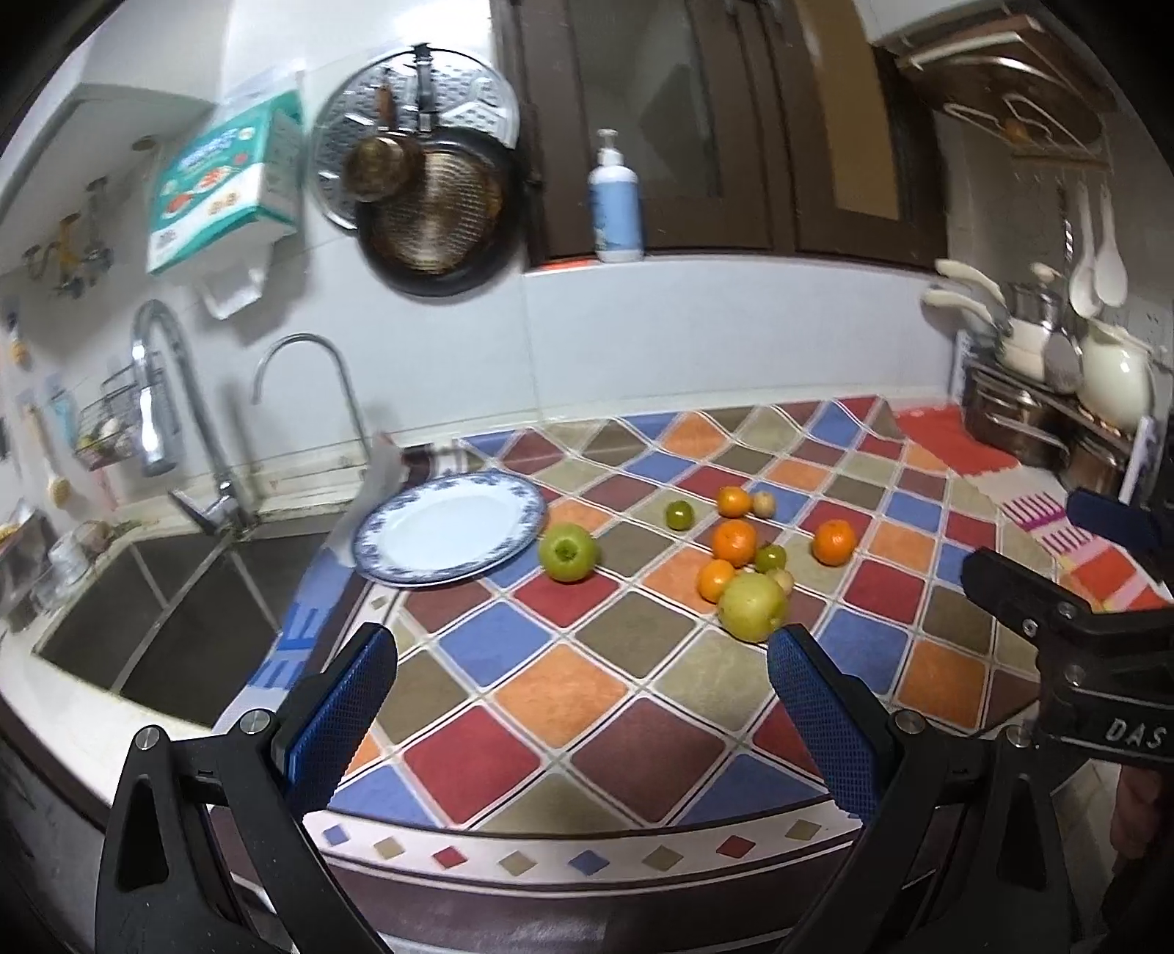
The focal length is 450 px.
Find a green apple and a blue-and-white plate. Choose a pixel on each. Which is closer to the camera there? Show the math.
Green apple: at (569, 551), depth ≈ 35.3 cm
Blue-and-white plate: at (450, 528), depth ≈ 42.0 cm
Depths: 35.3 < 42.0
Closer: green apple
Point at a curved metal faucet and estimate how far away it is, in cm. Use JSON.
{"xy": [291, 339], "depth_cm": 52.2}
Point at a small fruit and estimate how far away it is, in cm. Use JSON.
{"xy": [735, 541], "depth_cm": 34.2}
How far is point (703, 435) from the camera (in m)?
0.540
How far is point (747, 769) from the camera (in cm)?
21.0
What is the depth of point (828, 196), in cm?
49.4
